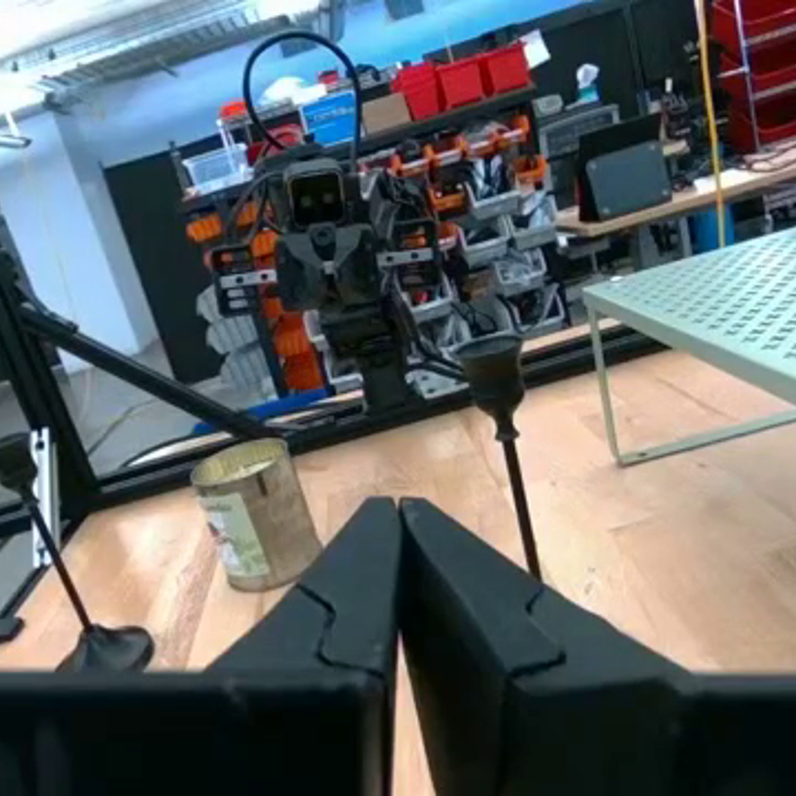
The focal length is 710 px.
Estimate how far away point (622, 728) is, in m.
0.040
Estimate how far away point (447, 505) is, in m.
0.554
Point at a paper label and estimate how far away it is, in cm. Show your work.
Position in the image: (226, 516)
Edges: (218, 496), (250, 576)
Size in the image = √((250 - 218)² + (576 - 496)²) = 86 px
True size ≈ 6.5 cm
Distance from the camera = focal length × true size / size in the image = 710 × 6.5 / 86 = 53.7 cm
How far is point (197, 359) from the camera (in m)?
4.061
